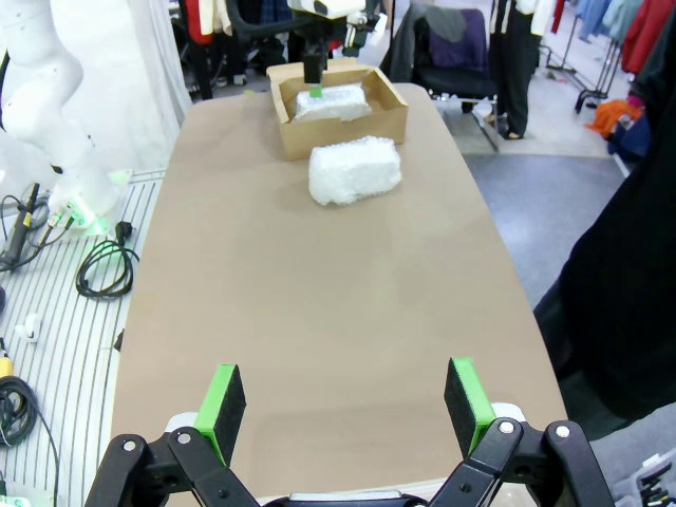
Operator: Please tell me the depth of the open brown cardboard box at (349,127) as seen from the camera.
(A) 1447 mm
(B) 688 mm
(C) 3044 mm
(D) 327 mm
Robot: B
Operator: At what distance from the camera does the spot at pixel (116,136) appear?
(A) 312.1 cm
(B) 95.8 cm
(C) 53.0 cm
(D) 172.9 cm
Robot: D
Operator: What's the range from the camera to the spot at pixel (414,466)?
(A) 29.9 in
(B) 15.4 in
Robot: B
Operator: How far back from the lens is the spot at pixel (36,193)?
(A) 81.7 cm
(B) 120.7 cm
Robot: A
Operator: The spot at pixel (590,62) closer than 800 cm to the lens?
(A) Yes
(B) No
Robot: A
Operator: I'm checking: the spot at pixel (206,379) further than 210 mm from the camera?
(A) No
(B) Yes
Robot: B
